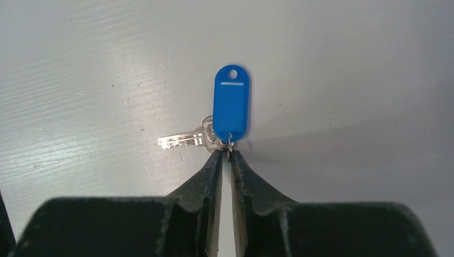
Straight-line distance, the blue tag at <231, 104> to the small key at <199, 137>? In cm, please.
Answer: 3.1 centimeters
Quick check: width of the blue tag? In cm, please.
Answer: 2.2 centimeters
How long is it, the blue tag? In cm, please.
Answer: 4.5 centimeters
